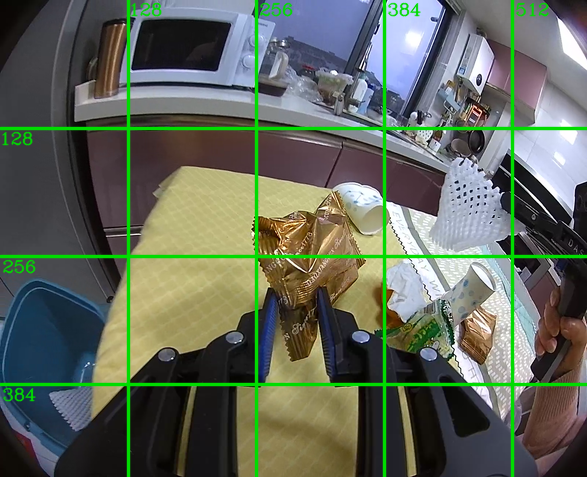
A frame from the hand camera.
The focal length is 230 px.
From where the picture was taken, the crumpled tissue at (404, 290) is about 203mm away.
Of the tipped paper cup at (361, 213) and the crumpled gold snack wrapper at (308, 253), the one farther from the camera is the tipped paper cup.
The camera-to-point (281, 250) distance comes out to 115mm.
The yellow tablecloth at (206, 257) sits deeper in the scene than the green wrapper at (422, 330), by 37mm.
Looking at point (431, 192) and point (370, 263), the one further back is point (431, 192).
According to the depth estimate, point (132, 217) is 502mm from the camera.
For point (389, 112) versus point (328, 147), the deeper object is point (389, 112).
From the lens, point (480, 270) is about 222mm away.
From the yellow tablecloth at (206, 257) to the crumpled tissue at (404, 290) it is 196mm.
